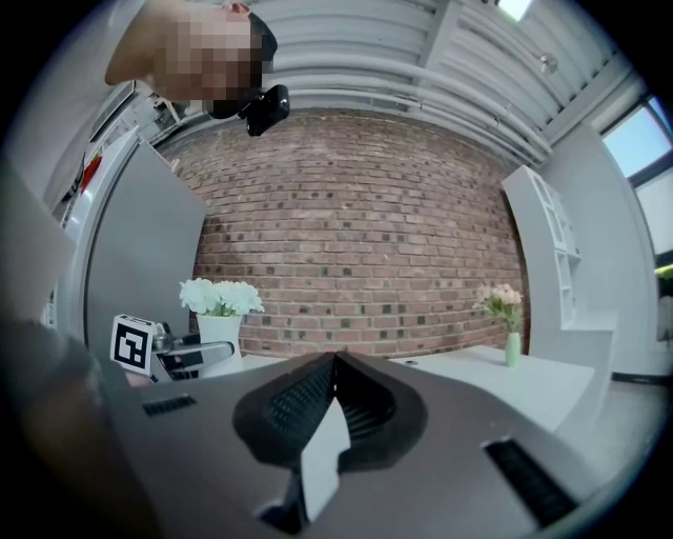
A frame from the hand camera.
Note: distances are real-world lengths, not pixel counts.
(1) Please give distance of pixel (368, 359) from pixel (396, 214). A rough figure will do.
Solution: It comes to 0.84 metres.
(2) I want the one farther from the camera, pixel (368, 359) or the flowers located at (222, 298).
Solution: The flowers located at (222, 298), I'd say.
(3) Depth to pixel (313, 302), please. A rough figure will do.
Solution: Maybe 0.70 metres.
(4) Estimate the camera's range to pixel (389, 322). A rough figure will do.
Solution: 0.69 metres or so.
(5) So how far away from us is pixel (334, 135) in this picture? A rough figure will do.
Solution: Somewhere near 0.90 metres.
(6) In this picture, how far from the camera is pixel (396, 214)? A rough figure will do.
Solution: The depth is 0.80 metres.
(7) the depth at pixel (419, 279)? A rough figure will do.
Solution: About 0.74 metres from the camera.
